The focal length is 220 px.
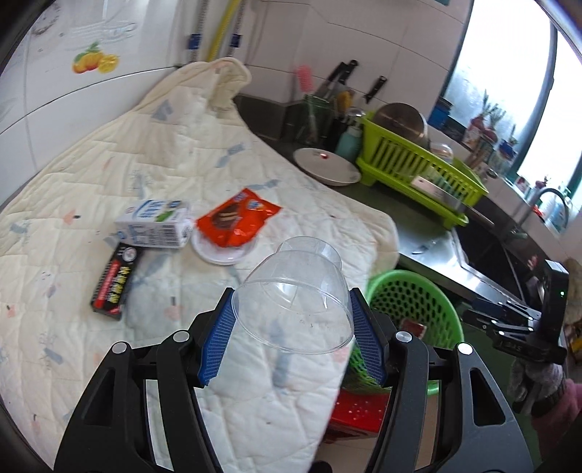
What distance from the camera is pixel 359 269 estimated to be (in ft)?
1.16

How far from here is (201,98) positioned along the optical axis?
338mm

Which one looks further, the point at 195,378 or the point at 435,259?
the point at 435,259

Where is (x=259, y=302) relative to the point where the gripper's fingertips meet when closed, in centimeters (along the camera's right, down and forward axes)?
(-2.1, 0.8, 0.6)

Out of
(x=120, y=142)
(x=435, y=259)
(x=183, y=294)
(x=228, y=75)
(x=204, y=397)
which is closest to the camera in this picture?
(x=204, y=397)

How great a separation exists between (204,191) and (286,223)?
0.17 meters

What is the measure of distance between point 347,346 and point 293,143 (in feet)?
2.05

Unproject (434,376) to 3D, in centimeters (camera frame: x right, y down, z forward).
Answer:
(5.1, 5.1, 5.6)

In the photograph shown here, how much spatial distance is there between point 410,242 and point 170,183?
1.717 feet

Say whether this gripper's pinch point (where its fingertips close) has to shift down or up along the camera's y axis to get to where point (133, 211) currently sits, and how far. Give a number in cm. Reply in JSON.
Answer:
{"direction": "up", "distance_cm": 6.8}

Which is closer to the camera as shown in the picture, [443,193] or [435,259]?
[435,259]

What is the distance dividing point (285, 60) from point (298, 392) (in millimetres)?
769

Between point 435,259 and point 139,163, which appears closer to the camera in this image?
point 139,163

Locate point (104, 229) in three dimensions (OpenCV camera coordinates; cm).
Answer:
(-30.5, -0.9, 27.0)

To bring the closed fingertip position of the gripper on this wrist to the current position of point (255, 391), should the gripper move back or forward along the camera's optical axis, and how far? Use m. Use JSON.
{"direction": "forward", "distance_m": 0.063}

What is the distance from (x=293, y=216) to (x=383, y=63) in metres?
0.70

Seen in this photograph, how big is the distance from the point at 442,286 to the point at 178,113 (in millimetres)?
678

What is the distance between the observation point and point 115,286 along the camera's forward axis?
0.20 meters

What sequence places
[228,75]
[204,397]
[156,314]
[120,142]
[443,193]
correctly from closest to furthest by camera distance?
1. [204,397]
2. [156,314]
3. [120,142]
4. [228,75]
5. [443,193]

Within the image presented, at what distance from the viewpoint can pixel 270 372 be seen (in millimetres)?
213

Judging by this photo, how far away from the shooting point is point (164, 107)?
1.047ft

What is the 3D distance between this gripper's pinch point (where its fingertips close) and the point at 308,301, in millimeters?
17

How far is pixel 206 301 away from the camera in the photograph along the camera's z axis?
9.96 inches

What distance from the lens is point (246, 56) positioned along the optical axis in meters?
0.53

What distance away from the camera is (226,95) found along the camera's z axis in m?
0.38

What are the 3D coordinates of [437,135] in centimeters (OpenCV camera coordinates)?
(56.0, -38.7, 67.8)

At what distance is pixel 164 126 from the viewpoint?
0.33 meters
